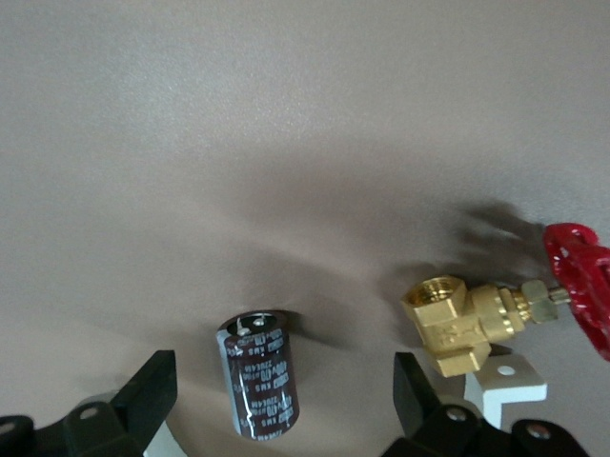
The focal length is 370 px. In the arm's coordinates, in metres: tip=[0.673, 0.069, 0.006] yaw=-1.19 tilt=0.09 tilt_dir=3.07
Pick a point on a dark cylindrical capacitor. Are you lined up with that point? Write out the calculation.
Dark cylindrical capacitor: pixel (253, 338)
Going straight down, the gripper lands at: (284, 372)
Error right in the image: about -0.010 m
Error up in the image: about 0.022 m
Image right, in the arm's axes = (cos(yaw), sin(yaw)) = (cos(-1.19), sin(-1.19)) = (0.372, -0.928)
Image up, in the arm's axes = (-sin(yaw), cos(yaw)) = (0.928, 0.372)
Move = error right * image right + error up * image up = -0.010 * (0.372, -0.928) + 0.022 * (0.928, 0.372) = (0.017, 0.017) m
New position = tip + move = (0.673, 0.069) + (0.017, 0.017) = (0.690, 0.086) m
Distance to move = sqrt(0.017^2 + 0.017^2) = 0.024 m
Lined up (within 0.02 m)? 0.024 >= 0.02, so no
